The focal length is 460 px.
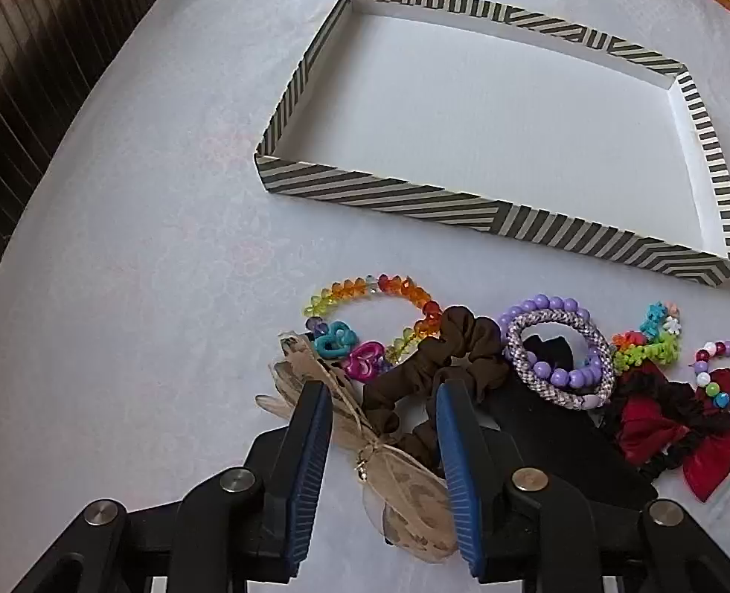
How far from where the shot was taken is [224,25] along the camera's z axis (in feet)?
1.218

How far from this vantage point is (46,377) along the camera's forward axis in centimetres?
23.0

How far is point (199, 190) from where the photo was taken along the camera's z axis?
0.943 feet

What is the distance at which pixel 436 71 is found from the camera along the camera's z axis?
1.106 ft

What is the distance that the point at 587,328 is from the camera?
22.0 centimetres

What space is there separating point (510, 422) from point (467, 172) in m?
0.170

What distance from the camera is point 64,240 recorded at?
0.887ft

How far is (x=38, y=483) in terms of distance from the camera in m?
0.202

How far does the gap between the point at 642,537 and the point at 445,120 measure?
1.003 feet

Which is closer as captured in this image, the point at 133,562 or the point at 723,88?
the point at 133,562

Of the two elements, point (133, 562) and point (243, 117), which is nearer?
point (133, 562)

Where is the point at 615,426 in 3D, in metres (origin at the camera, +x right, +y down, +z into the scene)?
(0.131, 0.070, 0.209)

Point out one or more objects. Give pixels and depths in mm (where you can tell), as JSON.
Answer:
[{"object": "brown scrunchie", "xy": [437, 364], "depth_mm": 213}, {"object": "beige lace bow", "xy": [385, 469]}, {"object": "orange bead bracelet", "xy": [370, 297]}, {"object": "purple bead bracelet", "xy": [556, 350]}]

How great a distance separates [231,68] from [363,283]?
236 mm

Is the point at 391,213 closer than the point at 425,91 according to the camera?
Yes

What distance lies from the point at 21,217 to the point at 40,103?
0.657ft

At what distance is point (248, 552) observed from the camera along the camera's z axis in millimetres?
67

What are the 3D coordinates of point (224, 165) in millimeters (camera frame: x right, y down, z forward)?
(-98, -89, 296)
